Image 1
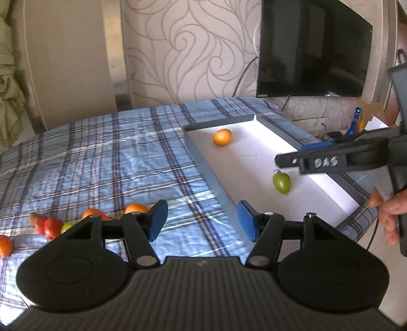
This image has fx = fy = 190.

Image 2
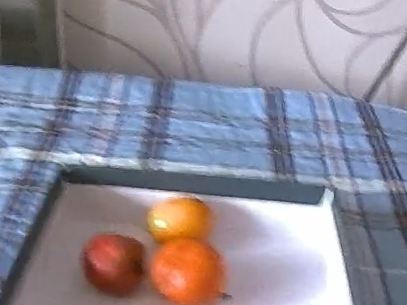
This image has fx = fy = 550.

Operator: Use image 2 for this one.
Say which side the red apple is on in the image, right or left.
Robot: Left
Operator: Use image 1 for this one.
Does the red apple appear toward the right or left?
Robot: Left
